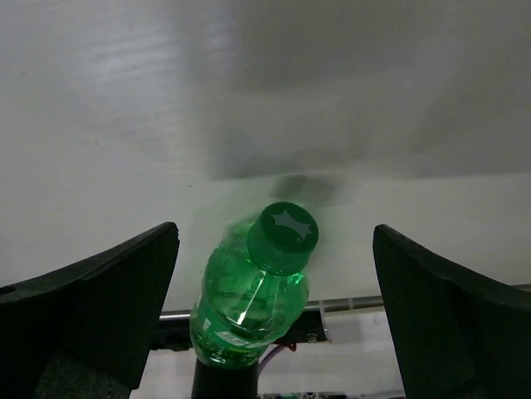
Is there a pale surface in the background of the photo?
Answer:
Yes, there is a pale surface in the background.
The green bottle @ column 254, row 303 closer than 7.7 centimeters to the fingertips?
Answer:
Yes.
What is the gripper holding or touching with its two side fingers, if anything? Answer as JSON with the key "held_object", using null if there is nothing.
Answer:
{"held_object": null}
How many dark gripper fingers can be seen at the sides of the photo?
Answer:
Two fingers
